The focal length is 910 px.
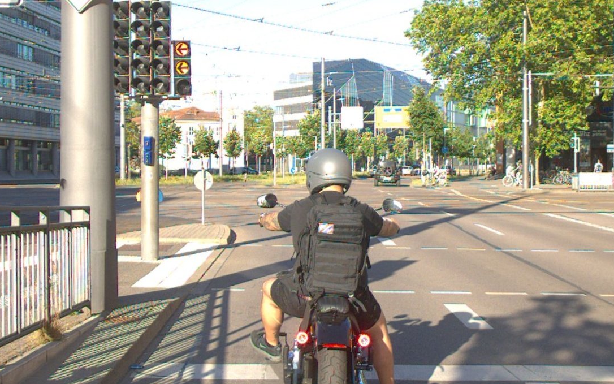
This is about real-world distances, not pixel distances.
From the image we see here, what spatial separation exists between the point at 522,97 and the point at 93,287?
62.2 meters

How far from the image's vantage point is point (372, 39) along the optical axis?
110ft

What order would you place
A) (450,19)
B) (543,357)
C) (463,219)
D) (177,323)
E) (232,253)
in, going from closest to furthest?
(543,357) → (177,323) → (232,253) → (463,219) → (450,19)

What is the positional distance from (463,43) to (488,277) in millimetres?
51058

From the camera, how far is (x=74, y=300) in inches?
305

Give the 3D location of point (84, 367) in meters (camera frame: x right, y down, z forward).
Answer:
(-1.53, 1.15, 6.33)

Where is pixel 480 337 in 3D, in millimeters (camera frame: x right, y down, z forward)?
(1555, 1249, 8226)

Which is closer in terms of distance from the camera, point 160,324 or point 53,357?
point 53,357

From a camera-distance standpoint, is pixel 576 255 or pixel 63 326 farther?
pixel 576 255

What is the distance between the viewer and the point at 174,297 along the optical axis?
9.97 meters

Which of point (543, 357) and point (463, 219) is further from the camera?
point (463, 219)

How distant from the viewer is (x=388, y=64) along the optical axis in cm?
3727

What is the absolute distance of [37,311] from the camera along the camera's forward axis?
21.9ft

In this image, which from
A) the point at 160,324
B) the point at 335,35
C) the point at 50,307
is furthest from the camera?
the point at 335,35

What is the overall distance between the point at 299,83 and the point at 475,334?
3897cm

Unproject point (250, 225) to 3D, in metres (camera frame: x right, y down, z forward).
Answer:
(-1.39, 0.76, 22.24)

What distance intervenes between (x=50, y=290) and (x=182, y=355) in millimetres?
1161

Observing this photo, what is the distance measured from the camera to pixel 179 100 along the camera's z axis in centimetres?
1416

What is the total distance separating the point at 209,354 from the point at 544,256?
9.63 metres

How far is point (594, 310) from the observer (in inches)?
387

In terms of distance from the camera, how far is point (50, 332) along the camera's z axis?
695 centimetres

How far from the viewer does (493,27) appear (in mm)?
60725

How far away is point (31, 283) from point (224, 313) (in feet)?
10.4
